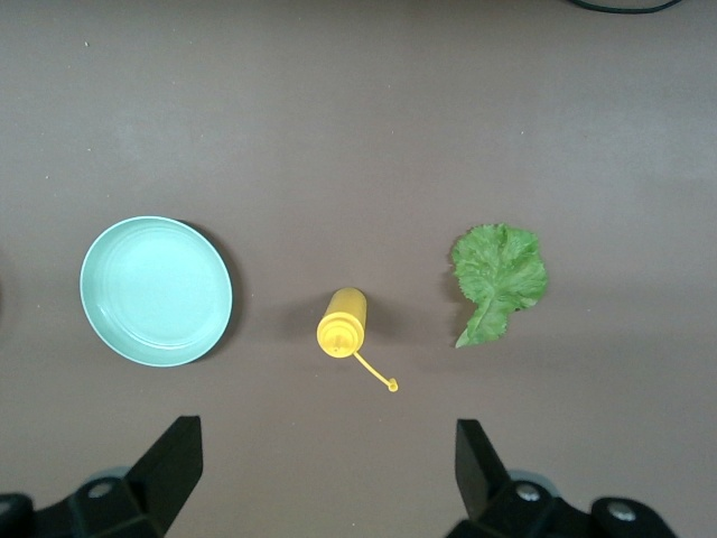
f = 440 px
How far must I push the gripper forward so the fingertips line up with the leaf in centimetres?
38.7 centimetres
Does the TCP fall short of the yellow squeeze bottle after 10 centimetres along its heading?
yes
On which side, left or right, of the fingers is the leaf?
right
